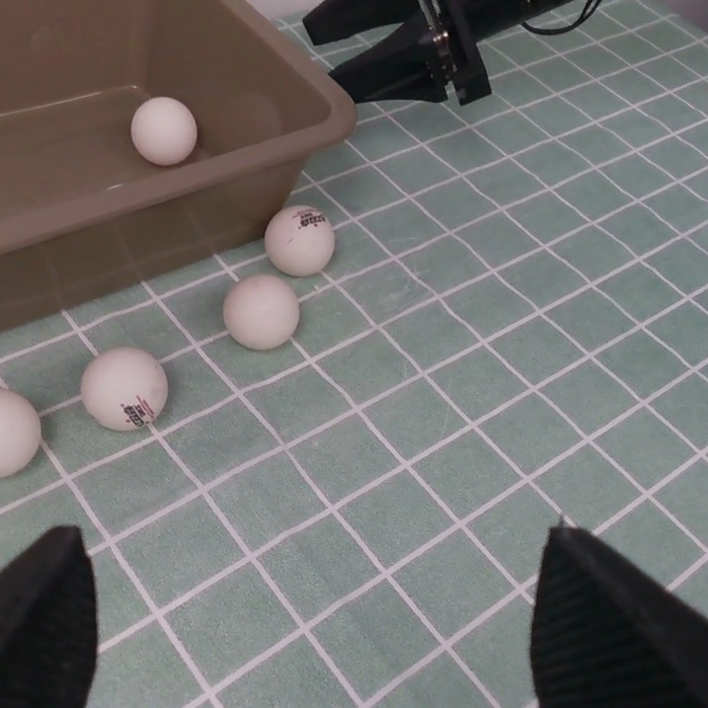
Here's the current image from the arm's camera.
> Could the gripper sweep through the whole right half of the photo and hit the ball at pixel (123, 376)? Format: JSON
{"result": "no"}
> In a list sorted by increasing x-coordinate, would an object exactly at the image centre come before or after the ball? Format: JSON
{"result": "after"}
